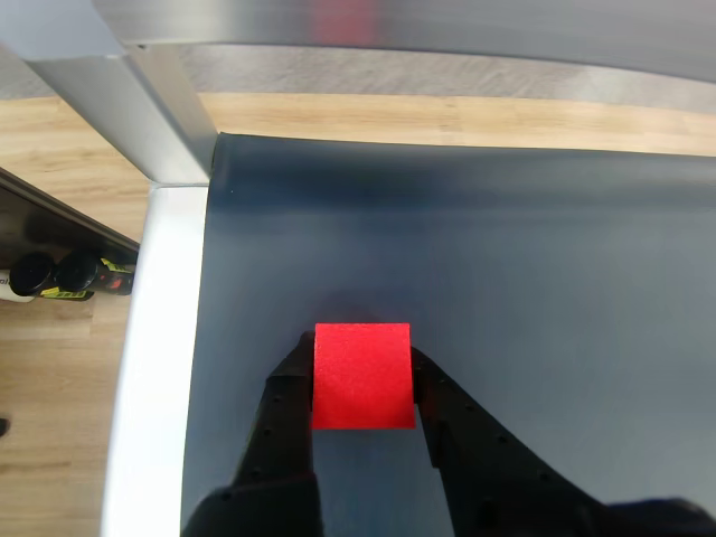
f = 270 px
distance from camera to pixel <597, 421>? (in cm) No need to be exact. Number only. 16
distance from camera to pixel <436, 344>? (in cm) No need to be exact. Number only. 17
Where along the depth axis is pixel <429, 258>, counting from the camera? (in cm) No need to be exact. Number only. 18
